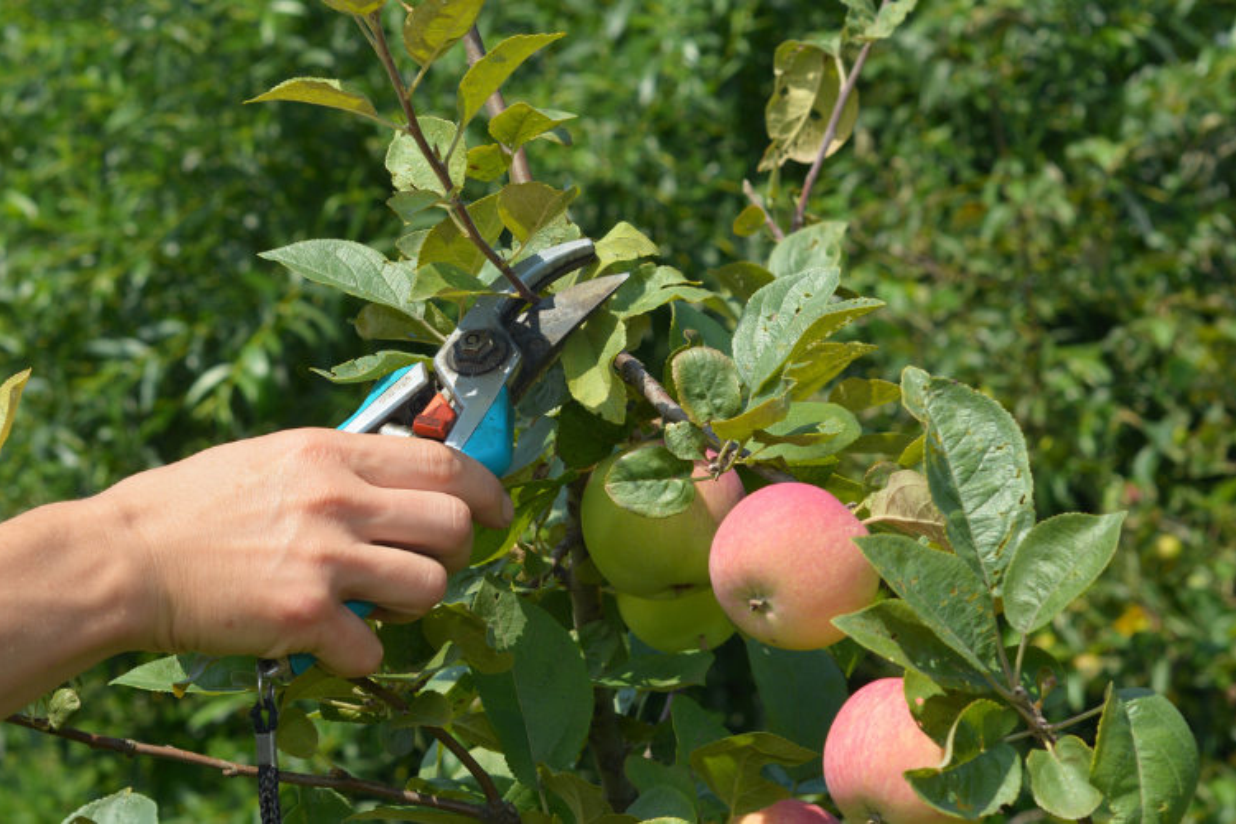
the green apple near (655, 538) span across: 7.3 cm
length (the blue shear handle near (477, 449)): 13.5 cm
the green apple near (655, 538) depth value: 59.6 cm
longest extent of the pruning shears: 20.4 cm
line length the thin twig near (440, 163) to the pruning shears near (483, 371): 8.4 cm
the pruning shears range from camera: 59.7 cm
